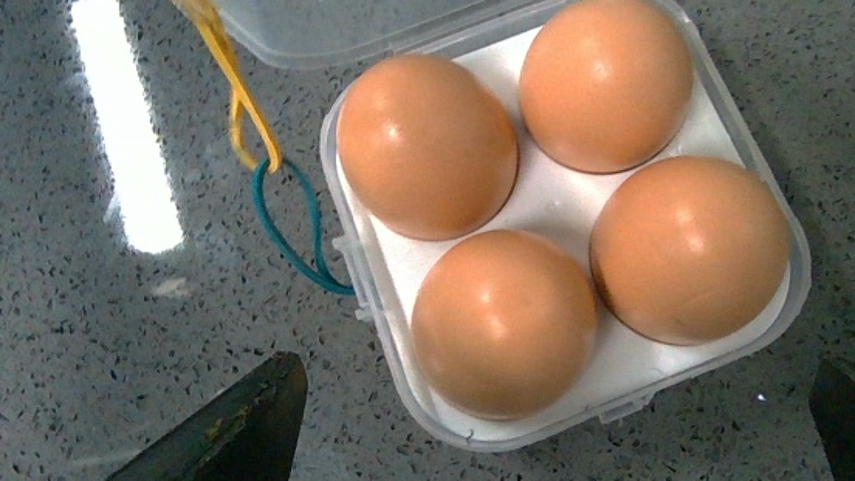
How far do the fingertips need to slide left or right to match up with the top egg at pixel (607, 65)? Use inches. Right by 0.6 in
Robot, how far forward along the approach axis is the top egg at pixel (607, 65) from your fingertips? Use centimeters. 5.5 cm
